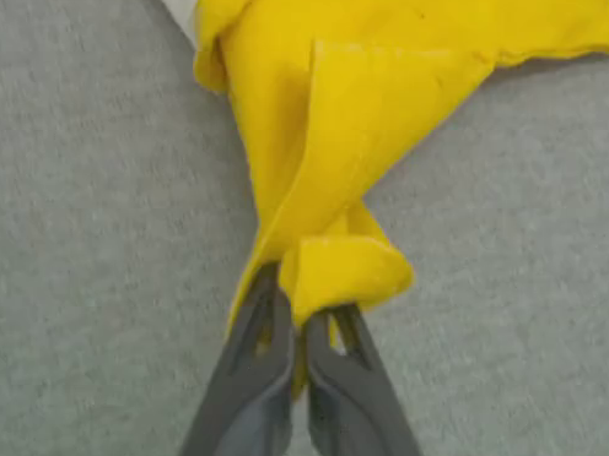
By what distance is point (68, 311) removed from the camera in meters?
0.137

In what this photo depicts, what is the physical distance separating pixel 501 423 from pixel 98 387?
0.096 metres

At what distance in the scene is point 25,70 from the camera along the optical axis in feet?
0.533

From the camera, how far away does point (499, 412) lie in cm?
14.6

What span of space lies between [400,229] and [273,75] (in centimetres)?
5.2

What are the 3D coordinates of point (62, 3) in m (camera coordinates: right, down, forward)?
(-0.072, -0.067, 0.175)

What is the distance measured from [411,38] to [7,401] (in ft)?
0.481

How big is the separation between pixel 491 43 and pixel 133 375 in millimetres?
140

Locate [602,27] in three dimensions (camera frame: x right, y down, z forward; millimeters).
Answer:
(96, -65, 195)

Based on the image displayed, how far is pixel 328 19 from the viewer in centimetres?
16.2

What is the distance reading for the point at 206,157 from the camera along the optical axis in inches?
6.26

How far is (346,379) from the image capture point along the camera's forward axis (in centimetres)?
7.9

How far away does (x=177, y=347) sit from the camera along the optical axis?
0.453 feet

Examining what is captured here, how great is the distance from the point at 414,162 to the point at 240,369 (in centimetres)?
10.5

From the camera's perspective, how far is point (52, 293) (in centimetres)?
13.8

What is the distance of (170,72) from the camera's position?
6.65 inches

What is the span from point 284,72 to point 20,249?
7.6 cm

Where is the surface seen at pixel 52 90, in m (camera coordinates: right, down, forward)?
(-0.069, -0.038, 0.161)

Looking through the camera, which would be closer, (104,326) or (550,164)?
(104,326)
